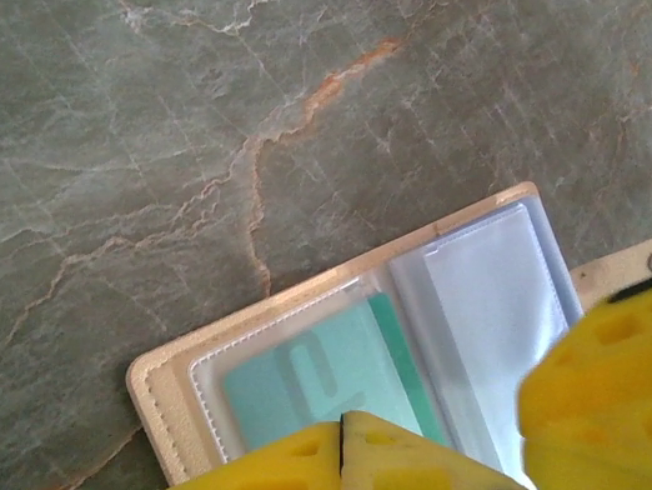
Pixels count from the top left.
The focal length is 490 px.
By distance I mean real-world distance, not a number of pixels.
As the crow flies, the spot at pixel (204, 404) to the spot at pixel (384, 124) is 10.1 cm.
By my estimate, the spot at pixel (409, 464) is 7.0 cm from the camera.
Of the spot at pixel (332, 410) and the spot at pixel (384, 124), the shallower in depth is the spot at pixel (332, 410).
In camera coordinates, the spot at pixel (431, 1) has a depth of 18.8 cm.
